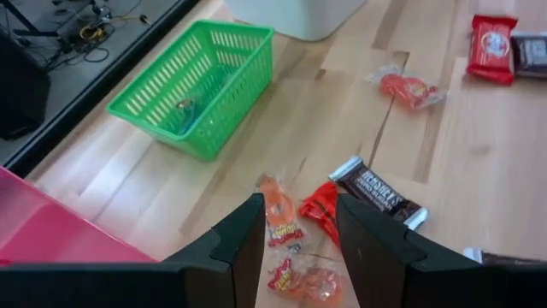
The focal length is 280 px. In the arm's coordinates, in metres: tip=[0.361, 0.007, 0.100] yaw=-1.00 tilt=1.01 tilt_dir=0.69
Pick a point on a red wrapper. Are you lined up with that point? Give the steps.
Red wrapper: pixel (489, 65)
Where the gripper would land, going straight down: (318, 273)
Gap right in the picture ≈ 0.173 m
Gap up in the picture ≈ 0.167 m
Picture right, in the arm's axes = (cos(yaw), sin(yaw)) = (cos(-1.00), sin(-1.00)) = (0.540, -0.841)
Picture up, in the arm's axes = (-sin(yaw), cos(yaw)) = (0.841, 0.540)
Move = gap right × picture right + gap up × picture up = 0.173 × (0.540, -0.841) + 0.167 × (0.841, 0.540) = (0.234, -0.055) m
Goal = tip + move = (0.361, 0.007) + (0.234, -0.055) = (0.595, -0.048) m
Distance to move = √(0.234² + (-0.055)²) = 0.240 m
Lined up (within 0.02 m)? 0.240 ≥ 0.02, so no
